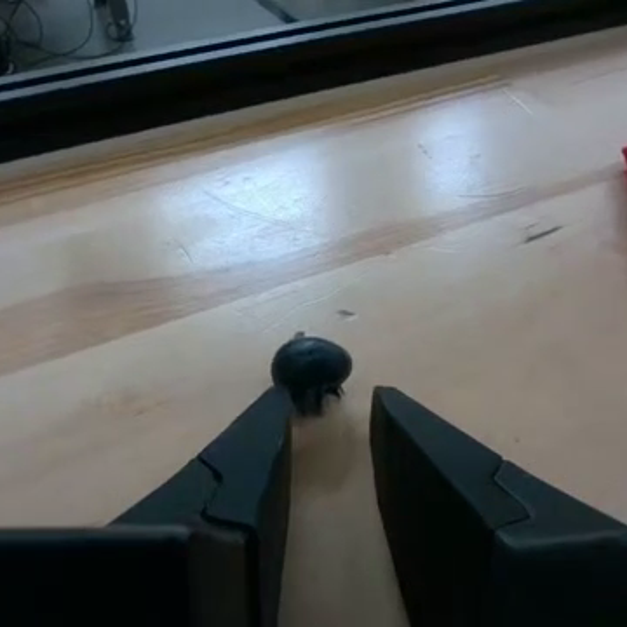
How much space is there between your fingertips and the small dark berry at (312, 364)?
0.011 metres
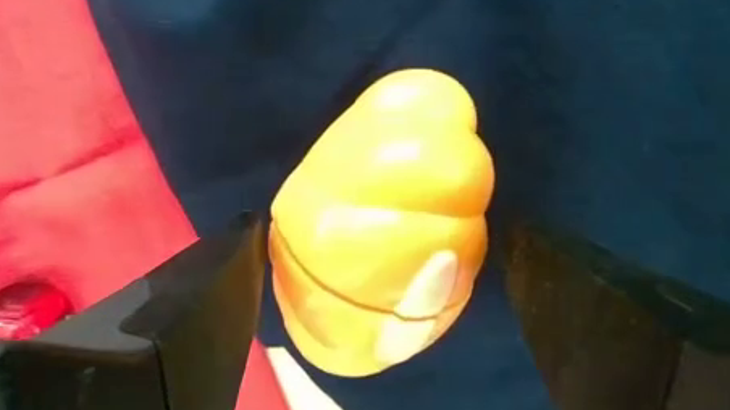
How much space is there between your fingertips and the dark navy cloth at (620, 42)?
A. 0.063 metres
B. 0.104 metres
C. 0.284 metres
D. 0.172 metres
A
